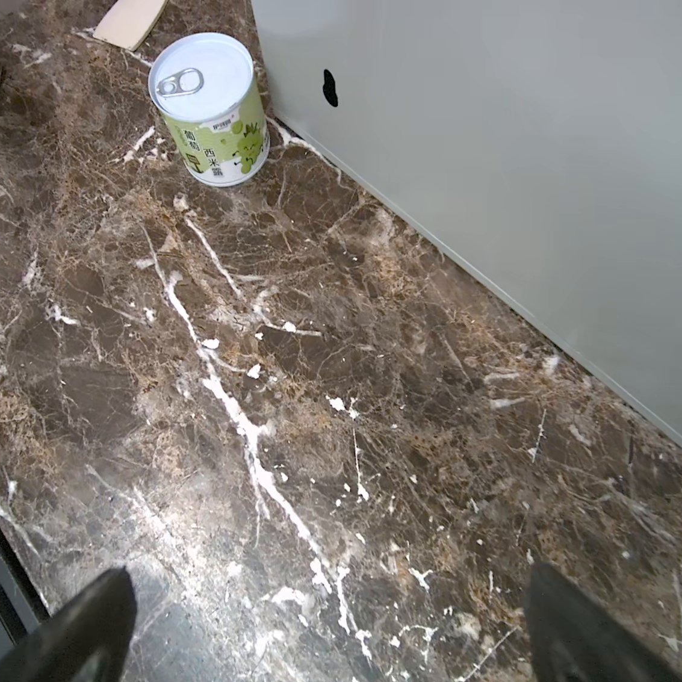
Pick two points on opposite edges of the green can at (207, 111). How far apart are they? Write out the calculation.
True size ≈ 6.7 cm
Endpoints: (170, 130), (256, 87)
Apparent size = √((256 − 170)² + (130 − 87)²) = 96 px
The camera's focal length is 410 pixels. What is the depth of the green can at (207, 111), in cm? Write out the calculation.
Distance from the camera = focal length × true size ÷ apparent size = 410 × 6.7 ÷ 96 = 28.6 cm
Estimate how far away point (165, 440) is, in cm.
27.9
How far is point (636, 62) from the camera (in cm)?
13.7
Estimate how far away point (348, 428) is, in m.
0.273
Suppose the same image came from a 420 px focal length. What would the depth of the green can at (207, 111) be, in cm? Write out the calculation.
Distance from the camera = focal length × true size ÷ apparent size = 420 × 6.7 ÷ 96 = 29.3 cm
